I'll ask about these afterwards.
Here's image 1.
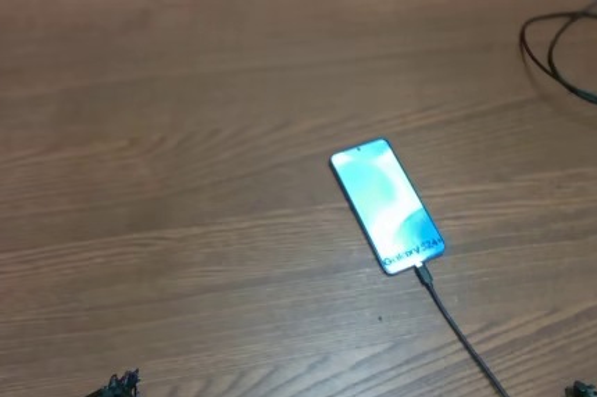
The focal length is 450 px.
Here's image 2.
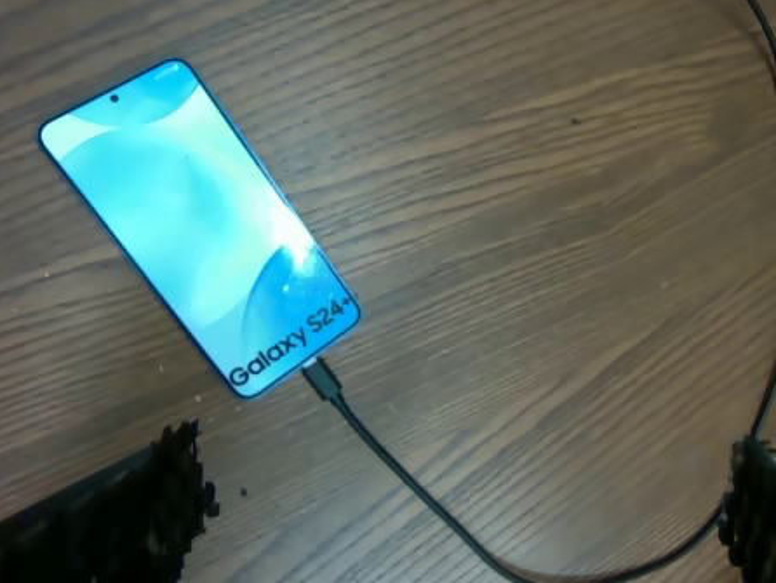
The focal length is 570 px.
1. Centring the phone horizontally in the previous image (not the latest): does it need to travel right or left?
left
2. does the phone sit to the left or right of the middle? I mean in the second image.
left
